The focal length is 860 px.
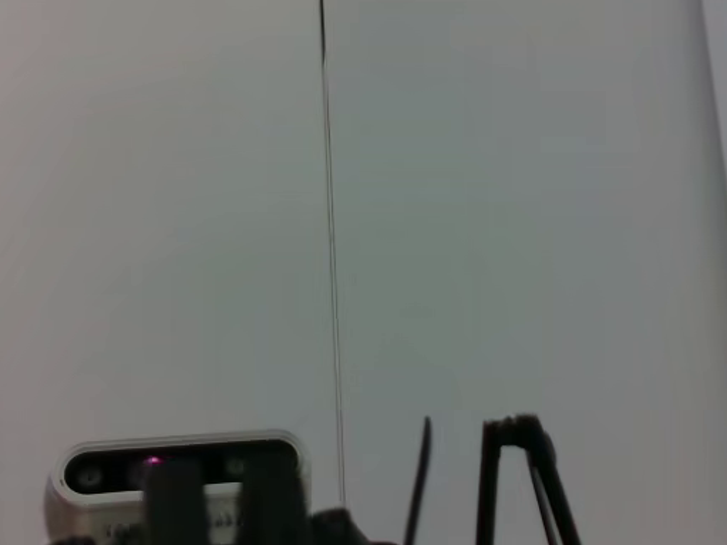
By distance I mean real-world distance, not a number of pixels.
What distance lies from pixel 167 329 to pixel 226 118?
171mm

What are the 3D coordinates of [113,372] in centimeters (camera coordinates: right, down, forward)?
(-18.3, 7.3, 63.0)

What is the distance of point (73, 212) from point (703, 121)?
0.515 m

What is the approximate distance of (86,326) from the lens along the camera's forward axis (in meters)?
0.634

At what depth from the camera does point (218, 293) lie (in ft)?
2.135

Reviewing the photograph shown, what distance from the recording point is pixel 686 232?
0.707m

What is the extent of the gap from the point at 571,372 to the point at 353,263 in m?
0.190

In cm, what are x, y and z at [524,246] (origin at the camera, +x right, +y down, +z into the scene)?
(12.8, -2.0, 68.7)

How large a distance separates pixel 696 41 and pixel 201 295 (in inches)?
18.48

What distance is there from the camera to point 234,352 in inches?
25.30

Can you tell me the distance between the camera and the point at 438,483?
64.0 centimetres

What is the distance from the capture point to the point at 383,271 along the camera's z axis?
67.0 centimetres

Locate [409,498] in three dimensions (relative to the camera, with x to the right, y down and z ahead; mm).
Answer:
(34, 168, 634)

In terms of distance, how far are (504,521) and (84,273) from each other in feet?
1.189

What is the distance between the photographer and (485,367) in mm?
663

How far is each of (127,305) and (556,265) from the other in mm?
334

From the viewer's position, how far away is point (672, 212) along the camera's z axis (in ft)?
2.326

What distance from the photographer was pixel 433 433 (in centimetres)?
64.7
